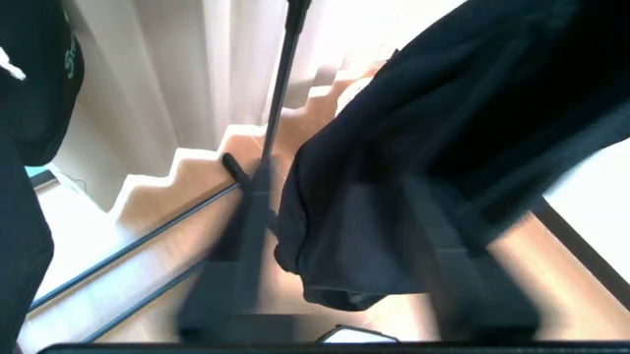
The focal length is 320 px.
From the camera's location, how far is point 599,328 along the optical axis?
1.179 meters

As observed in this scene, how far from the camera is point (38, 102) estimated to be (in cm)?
37.3

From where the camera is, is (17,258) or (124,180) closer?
(17,258)

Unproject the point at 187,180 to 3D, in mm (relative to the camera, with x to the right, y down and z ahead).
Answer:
(-439, 10, 1114)

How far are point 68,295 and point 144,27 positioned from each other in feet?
2.494

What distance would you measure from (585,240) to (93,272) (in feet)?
5.716

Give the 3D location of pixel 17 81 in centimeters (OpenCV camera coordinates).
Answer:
(-29.8, -9.7, 31.8)

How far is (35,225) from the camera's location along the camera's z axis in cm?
38.3

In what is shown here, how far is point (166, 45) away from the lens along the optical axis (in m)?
0.694

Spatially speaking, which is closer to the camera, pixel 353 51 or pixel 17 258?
pixel 17 258

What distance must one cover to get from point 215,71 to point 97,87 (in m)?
0.271

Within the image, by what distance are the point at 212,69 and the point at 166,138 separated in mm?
308

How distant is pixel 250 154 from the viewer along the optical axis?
120.8 centimetres

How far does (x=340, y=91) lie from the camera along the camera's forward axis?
1.441 m

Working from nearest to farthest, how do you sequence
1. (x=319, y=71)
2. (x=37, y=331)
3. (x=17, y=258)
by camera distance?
(x=17, y=258), (x=37, y=331), (x=319, y=71)

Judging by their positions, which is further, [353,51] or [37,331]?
[353,51]

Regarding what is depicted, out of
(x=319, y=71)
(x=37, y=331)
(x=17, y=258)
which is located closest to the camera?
(x=17, y=258)

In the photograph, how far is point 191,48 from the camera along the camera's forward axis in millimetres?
715

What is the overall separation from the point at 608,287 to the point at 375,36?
1.357 m

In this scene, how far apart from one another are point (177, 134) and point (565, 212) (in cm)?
148.9

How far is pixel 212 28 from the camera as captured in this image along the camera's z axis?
688 mm

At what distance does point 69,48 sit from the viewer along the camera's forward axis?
0.429 meters

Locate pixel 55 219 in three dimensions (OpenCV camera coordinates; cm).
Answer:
(-78.8, 13.0, 96.5)
